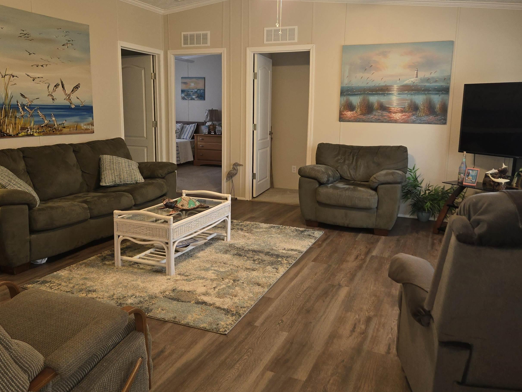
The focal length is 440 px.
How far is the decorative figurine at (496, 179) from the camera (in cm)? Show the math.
Opposite edges: (482, 181), (509, 181)
Physical size ≈ 25.6 cm
Size in pixels = 509 - 482 = 27 px
Distance from the camera = focal length × physical size / size in pixels = 440 × 25.6 / 27 = 417.2 cm
